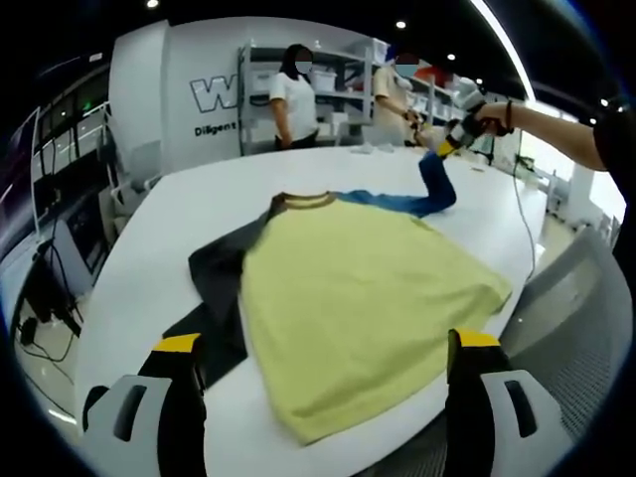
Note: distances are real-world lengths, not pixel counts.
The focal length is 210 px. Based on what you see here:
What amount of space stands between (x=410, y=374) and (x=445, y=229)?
319 mm

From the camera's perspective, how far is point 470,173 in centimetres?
93.1

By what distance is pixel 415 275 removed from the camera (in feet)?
0.860

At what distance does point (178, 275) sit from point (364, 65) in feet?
9.713

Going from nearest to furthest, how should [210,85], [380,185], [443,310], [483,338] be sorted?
[483,338] < [443,310] < [380,185] < [210,85]

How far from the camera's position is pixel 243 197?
50.3 cm

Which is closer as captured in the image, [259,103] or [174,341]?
[174,341]

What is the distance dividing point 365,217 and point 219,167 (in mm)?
742

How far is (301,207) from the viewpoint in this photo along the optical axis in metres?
0.441

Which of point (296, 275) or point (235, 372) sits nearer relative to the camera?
point (235, 372)

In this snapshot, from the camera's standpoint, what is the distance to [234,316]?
203 millimetres

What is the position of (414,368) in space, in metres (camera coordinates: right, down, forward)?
(0.085, 0.120, 0.155)

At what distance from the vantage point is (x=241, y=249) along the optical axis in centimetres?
28.7

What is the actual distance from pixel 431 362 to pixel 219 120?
280.9 cm

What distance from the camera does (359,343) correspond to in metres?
0.182

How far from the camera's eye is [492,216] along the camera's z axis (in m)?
0.456

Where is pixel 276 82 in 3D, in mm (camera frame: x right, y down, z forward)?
(-342, -1150, 1230)

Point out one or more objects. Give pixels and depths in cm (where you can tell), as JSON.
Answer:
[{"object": "yellow T-shirt", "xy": [348, 298], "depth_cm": 23.2}, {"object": "white table", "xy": [189, 213], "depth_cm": 43.1}, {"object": "brown collar", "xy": [304, 200], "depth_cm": 47.2}, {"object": "grey mesh chair", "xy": [581, 318]}]
